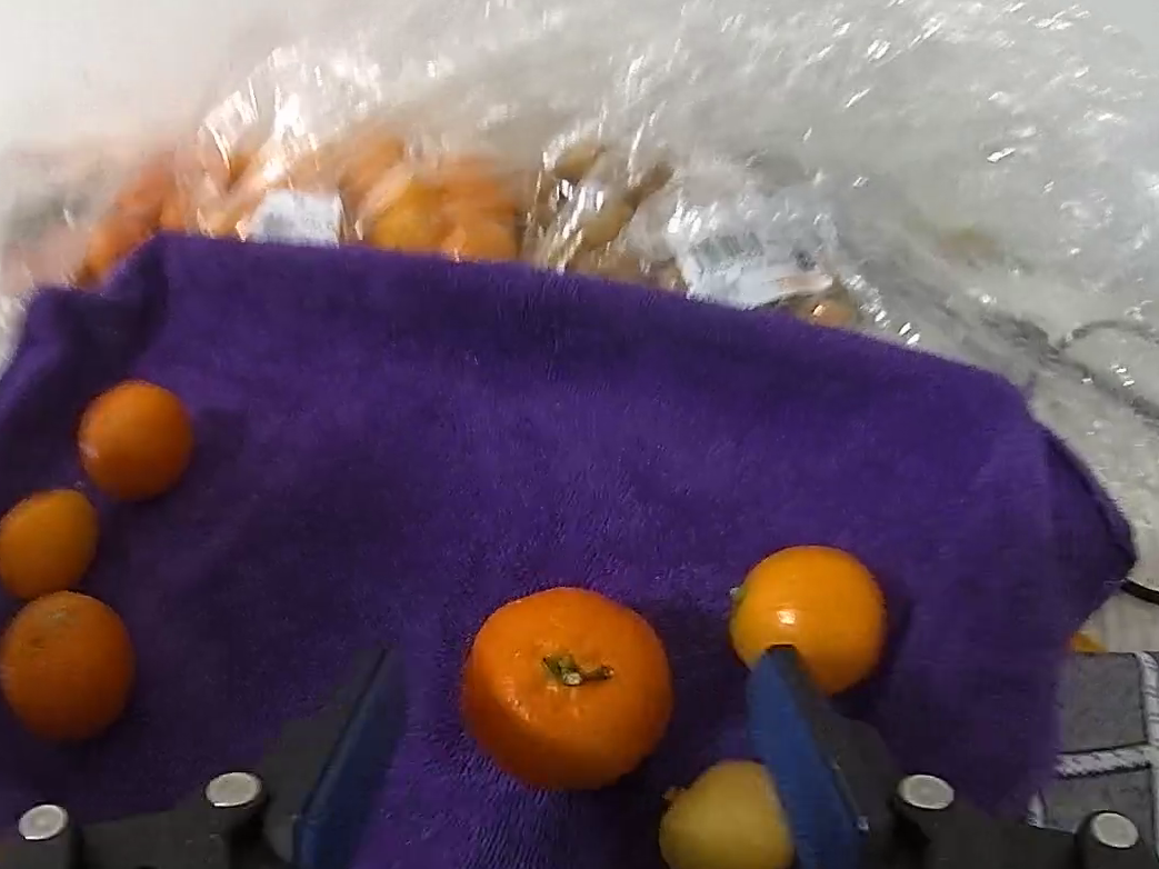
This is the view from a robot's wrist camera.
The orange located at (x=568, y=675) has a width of 4 centimeters.
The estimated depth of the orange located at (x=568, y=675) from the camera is 12 centimeters.
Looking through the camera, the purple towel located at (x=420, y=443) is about 20 centimeters away.
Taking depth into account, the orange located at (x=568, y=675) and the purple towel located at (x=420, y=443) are 10 centimeters apart.
